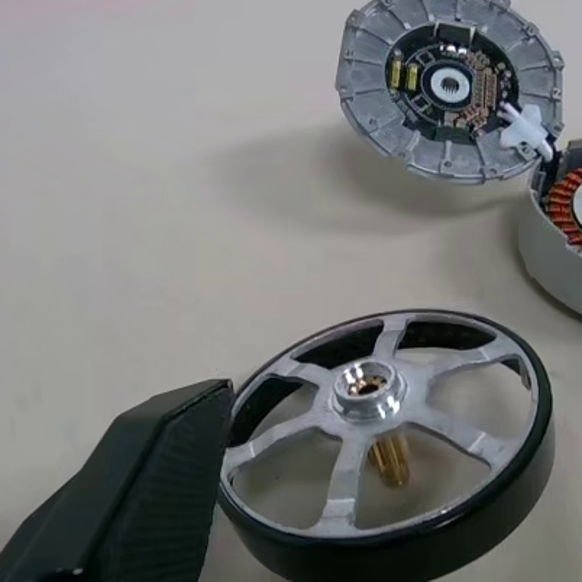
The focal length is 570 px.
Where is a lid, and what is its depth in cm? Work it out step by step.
Position in the image: (449, 83)
Edge pixels: (339, 91), (561, 91)
Size in the image = 561 - 339 = 222 px
True size ~ 8.7 cm
Depth = focal length * true size / size in the image = 570 * 8.7 / 222 = 22.3 cm
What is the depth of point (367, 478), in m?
0.149
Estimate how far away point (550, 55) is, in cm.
22.5
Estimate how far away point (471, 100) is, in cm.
22.1
